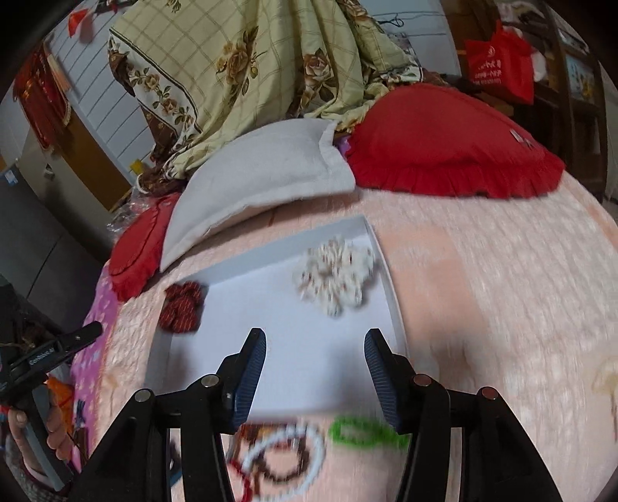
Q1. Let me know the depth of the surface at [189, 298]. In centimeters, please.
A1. around 32.3 cm

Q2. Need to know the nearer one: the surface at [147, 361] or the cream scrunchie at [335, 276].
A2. the cream scrunchie at [335, 276]

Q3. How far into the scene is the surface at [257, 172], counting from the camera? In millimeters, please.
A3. around 332 mm

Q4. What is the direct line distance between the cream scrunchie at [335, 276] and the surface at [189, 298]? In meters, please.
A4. around 0.226 m

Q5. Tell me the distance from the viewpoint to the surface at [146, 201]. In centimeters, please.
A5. around 75.2 cm

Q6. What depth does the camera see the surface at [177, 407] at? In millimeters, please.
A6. around 64 mm

